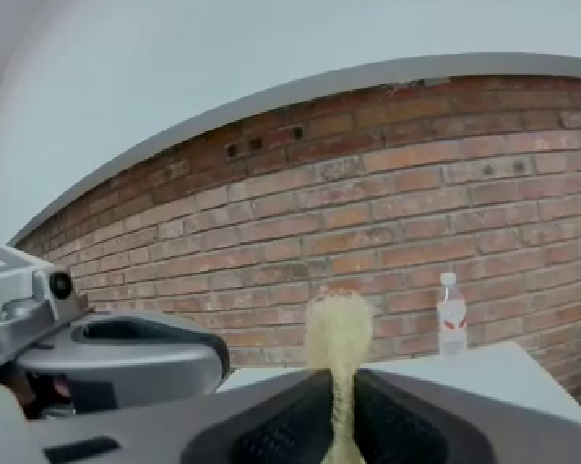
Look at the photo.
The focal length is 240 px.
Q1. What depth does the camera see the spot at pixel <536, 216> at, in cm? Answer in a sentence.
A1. Measured from the camera, the spot at pixel <536, 216> is 41.7 cm away.

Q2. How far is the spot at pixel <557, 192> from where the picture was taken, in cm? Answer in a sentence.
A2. Seen from the camera, the spot at pixel <557, 192> lies at a depth of 39.1 cm.

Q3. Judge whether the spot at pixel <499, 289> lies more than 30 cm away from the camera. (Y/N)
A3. Y

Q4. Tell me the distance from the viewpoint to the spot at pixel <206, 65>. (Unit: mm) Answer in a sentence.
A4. From where the picture was taken, the spot at pixel <206, 65> is about 537 mm away.

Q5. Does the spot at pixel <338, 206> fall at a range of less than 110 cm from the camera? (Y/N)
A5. Y

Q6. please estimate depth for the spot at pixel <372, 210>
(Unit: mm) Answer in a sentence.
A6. The spot at pixel <372, 210> sits 562 mm from the camera.

